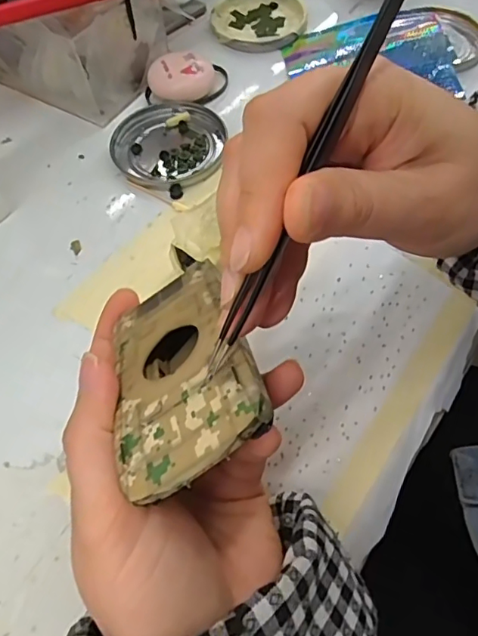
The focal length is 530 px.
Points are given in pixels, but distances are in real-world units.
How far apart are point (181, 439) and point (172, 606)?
0.048m

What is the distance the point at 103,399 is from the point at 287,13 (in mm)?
399

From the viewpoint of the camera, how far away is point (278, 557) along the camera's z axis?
0.204 metres

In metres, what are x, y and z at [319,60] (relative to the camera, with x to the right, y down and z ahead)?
(0.064, -0.204, 0.397)

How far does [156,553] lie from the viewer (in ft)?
0.545

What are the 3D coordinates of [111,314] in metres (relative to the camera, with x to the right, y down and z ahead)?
(-0.055, -0.002, 0.235)

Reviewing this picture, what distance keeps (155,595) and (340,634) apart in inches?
2.48

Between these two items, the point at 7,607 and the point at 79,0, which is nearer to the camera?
the point at 7,607

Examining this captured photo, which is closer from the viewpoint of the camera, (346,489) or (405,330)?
(346,489)

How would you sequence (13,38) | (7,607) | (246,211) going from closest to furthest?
(246,211) < (7,607) < (13,38)

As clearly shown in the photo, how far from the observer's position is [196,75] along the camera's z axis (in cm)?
37.4

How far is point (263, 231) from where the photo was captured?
0.142 metres

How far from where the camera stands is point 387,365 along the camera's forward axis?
0.278m

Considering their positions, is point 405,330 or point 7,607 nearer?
point 7,607

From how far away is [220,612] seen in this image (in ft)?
0.562

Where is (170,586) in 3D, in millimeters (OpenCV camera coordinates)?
(-19, 78, 165)

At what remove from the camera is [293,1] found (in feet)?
1.429

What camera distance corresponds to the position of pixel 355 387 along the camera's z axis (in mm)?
274

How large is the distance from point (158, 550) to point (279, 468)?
10.2 centimetres

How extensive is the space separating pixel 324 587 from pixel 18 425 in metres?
0.172

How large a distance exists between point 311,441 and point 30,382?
149 millimetres

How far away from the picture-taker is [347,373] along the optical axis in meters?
0.278

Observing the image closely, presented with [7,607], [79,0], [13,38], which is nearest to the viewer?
[7,607]
